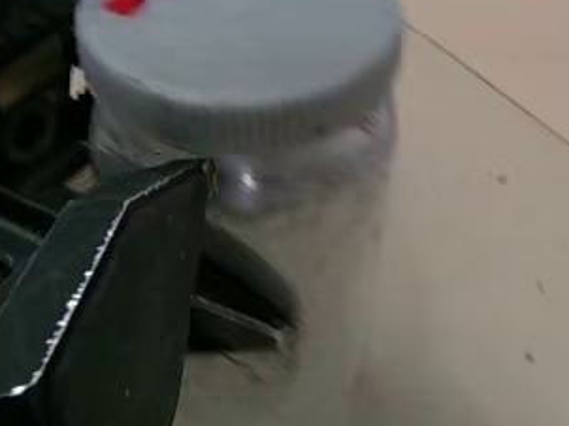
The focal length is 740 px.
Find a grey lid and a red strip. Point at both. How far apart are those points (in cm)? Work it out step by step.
Grey lid: pixel (260, 44), depth ≈ 11.6 cm
Red strip: pixel (127, 0), depth ≈ 12.4 cm
Offset across the image ≈ 2.5 cm
Depth offset = 12.4 - 11.6 = 0.8 cm
Distance = √(offset across the image² + depth offset²) = √(2.5² + 0.8²) = 2.6 cm
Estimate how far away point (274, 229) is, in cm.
12.3
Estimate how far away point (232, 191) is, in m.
0.118
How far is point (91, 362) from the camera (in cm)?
6.3
